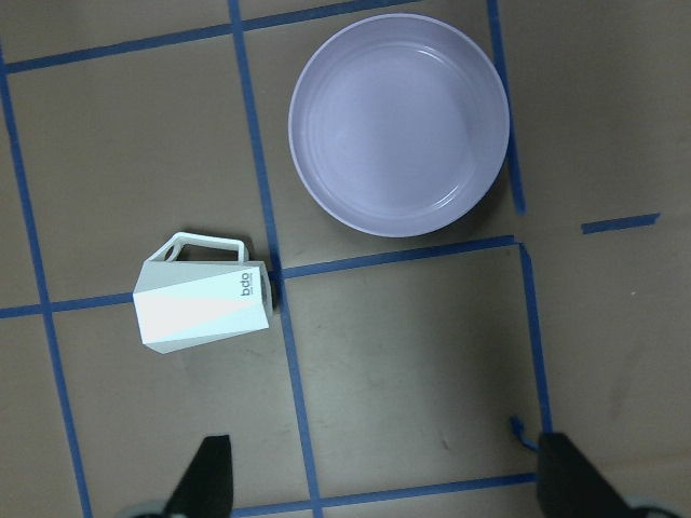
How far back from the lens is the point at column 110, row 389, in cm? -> 51.0cm
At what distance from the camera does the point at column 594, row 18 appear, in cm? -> 46.1cm
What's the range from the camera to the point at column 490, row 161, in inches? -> 18.0in
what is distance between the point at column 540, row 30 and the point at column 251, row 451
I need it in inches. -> 19.6in
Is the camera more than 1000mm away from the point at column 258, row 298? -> nope
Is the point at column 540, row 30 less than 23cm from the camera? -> nope
